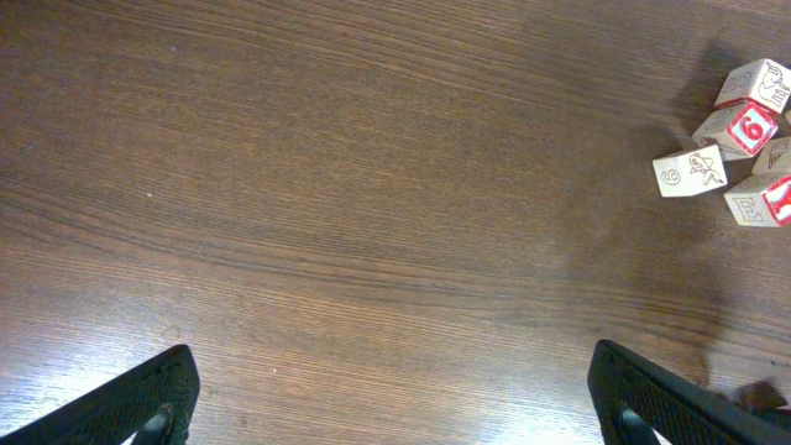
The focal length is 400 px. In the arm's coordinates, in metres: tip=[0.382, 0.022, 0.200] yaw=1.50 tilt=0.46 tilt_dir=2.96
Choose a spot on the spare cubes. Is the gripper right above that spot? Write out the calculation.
Spare cubes: at (739, 124)
Where the gripper would land: (380, 267)
Error right in the picture ≈ 0.259 m
Error up in the picture ≈ 0.108 m
Picture right, in the arm's axes = (cos(yaw), sin(yaw)) = (cos(1.50), sin(1.50)) = (0.071, 0.997)
Picture up, in the arm's axes = (-sin(yaw), cos(yaw)) = (-0.997, 0.071)
Move = error right × picture right + error up × picture up = 0.259 × (0.071, 0.997) + 0.108 × (-0.997, 0.071) = (-0.089, 0.266) m
Goal = tip + move = (0.382, 0.022) + (-0.089, 0.266) = (0.293, 0.288) m
Distance to move = √((-0.089)² + 0.266²) = 0.280 m
Lined up (within 0.02 m)? 0.280 ≥ 0.02, so no
